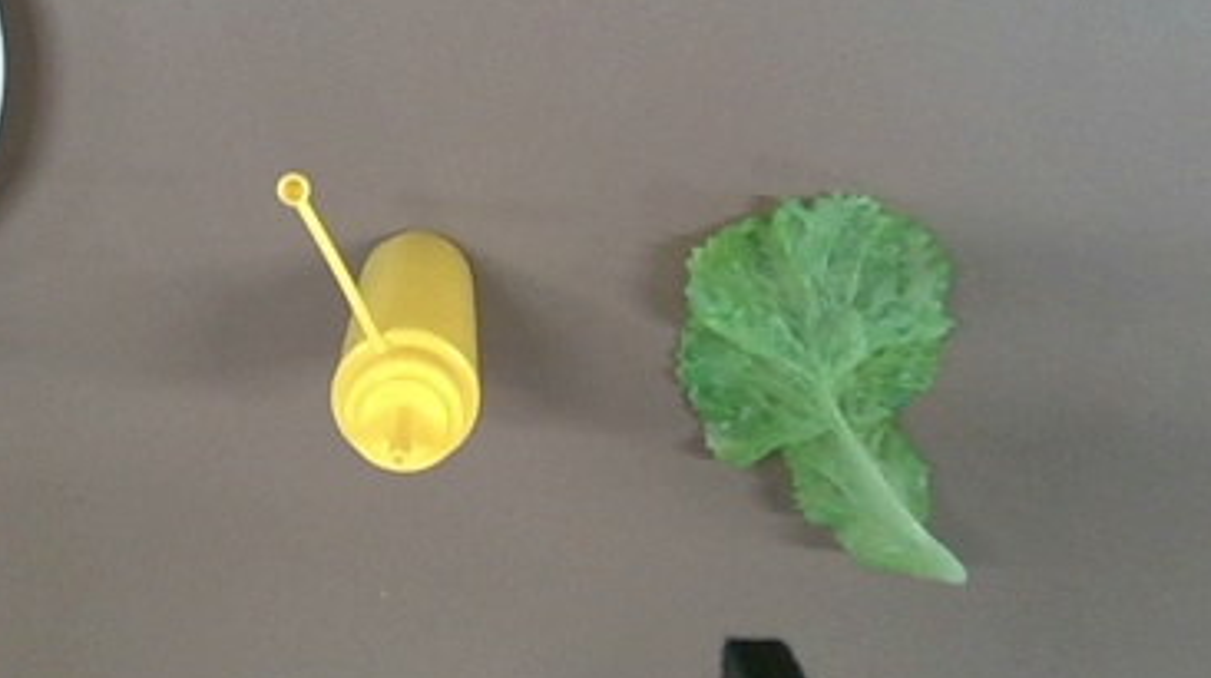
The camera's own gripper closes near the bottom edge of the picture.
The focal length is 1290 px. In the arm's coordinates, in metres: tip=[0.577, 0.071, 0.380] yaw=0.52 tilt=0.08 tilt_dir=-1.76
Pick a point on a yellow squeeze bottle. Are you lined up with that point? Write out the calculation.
Yellow squeeze bottle: at (408, 362)
Spot straight below the gripper: (456, 180)
Error right in the picture ≈ -0.011 m
Error up in the picture ≈ -0.034 m
Picture right, in the arm's axes = (cos(yaw), sin(yaw)) = (cos(0.52), sin(0.52)) = (0.868, 0.497)
Picture up, in the arm's axes = (-sin(yaw), cos(yaw)) = (-0.497, 0.868)
Move = error right · picture right + error up · picture up = -0.011 · (0.868, 0.497) + (-0.034) · (-0.497, 0.868) = (0.007, -0.035) m
Target = tip + move = (0.577, 0.071) + (0.007, -0.035) = (0.584, 0.036) m
Length of the move = √(0.007² + (-0.035)²) = 0.036 m
Lined up (within 0.02 m)? 0.036 ≥ 0.02, so no
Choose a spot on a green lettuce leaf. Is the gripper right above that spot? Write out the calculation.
Green lettuce leaf: at (818, 325)
Spot straight below the gripper: (456, 180)
Error right in the picture ≈ 0.148 m
Error up in the picture ≈ -0.057 m
Picture right, in the arm's axes = (cos(yaw), sin(yaw)) = (cos(0.52), sin(0.52)) = (0.868, 0.497)
Picture up, in the arm's axes = (-sin(yaw), cos(yaw)) = (-0.497, 0.868)
Move = error right · picture right + error up · picture up = 0.148 · (0.868, 0.497) + (-0.057) · (-0.497, 0.868) = (0.157, 0.024) m
Target = tip + move = (0.577, 0.071) + (0.157, 0.024) = (0.734, 0.095) m
Length of the move = √(0.157² + 0.024²) = 0.159 m
Lined up (within 0.02 m)? 0.159 ≥ 0.02, so no
